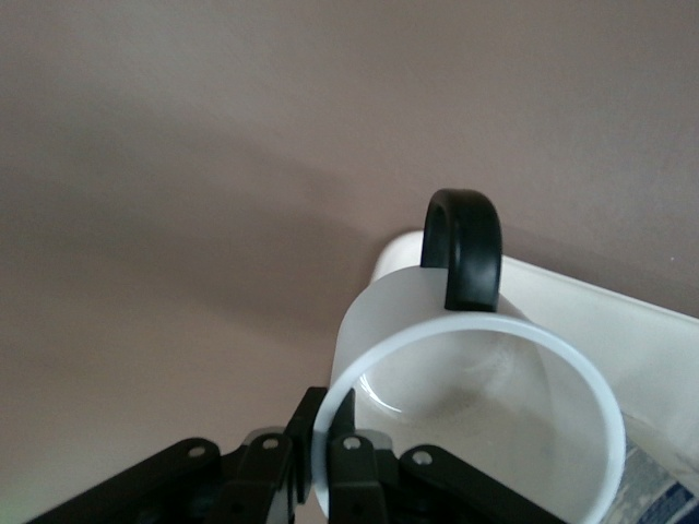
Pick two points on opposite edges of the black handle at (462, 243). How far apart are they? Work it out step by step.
Real size ≈ 3.8 cm
Edges: (457, 310), (466, 190)
Size in pixels = √((466 − 457)² + (310 − 190)²) = 120 px
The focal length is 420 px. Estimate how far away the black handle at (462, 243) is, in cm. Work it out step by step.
Distance from the camera = focal length × real size ÷ size in pixels = 420 × 3.8 ÷ 120 = 13.3 cm
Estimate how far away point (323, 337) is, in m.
0.341
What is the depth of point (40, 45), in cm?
30.0
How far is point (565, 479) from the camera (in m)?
0.142
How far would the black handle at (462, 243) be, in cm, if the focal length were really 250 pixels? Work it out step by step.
Distance from the camera = focal length × real size ÷ size in pixels = 250 × 3.8 ÷ 120 = 7.9 cm
